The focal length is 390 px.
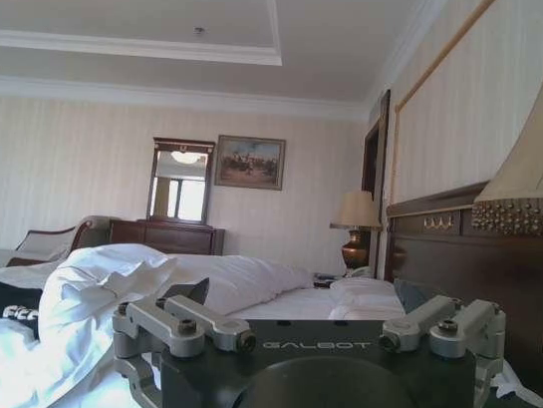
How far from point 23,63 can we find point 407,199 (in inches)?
166.35

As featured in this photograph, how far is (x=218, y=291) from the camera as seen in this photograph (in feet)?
5.238

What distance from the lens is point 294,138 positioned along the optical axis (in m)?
4.551

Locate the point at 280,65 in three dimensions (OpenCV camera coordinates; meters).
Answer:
(0.087, -1.306, 3.647)

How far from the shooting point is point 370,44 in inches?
121.47

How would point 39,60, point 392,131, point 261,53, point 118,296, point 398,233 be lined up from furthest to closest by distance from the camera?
point 39,60
point 261,53
point 392,131
point 398,233
point 118,296

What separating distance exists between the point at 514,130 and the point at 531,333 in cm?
64.5

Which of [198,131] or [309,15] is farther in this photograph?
[198,131]

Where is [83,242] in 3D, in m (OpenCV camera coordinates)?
(-1.873, 0.387, 3.948)

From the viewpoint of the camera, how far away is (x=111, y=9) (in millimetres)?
3148

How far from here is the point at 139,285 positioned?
3.808 ft

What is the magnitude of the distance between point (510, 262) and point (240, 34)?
2933 millimetres

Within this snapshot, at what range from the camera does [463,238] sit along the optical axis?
1479mm

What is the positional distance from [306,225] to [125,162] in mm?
2266

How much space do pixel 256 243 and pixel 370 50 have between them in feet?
7.844

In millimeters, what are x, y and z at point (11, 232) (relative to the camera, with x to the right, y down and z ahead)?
(-3068, 340, 4689)

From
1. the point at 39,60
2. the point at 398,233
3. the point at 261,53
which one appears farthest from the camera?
the point at 39,60

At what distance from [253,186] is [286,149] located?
0.576m

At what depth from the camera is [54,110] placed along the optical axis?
15.599ft

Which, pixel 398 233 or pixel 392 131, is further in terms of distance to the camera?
pixel 392 131

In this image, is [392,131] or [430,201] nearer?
[430,201]

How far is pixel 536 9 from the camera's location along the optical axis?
1181 millimetres

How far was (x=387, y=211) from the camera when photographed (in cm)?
272.0
